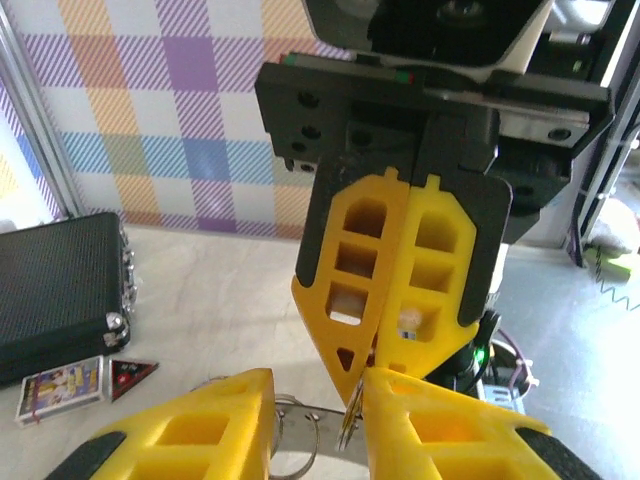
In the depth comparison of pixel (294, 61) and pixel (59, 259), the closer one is pixel (294, 61).
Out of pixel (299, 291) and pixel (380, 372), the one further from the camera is pixel (299, 291).
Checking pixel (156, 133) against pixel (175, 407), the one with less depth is pixel (175, 407).
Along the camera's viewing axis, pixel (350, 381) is 10.3 centimeters out.
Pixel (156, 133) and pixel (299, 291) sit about 75.4 centimeters from each other.
